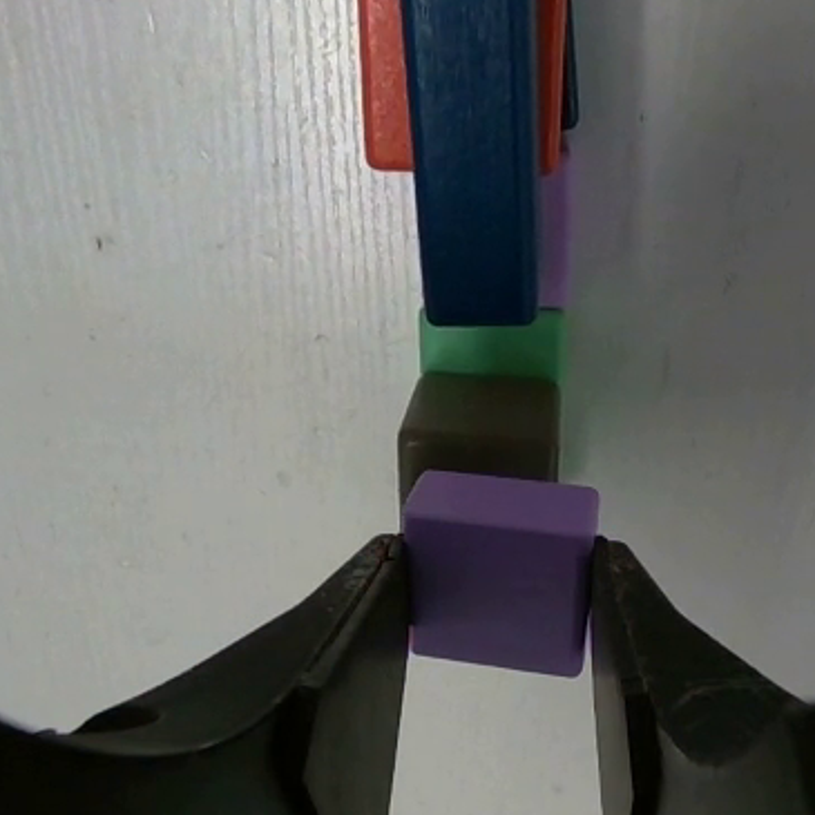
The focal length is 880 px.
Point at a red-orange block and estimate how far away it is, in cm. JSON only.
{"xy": [378, 63], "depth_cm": 12.6}
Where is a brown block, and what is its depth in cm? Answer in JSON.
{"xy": [478, 427], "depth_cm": 15.8}
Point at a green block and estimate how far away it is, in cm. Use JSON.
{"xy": [494, 347], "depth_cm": 17.8}
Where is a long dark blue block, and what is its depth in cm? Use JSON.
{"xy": [478, 119], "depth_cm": 10.3}
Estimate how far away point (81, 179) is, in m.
0.194
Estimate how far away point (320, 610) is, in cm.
10.7
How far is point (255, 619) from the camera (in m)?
0.250
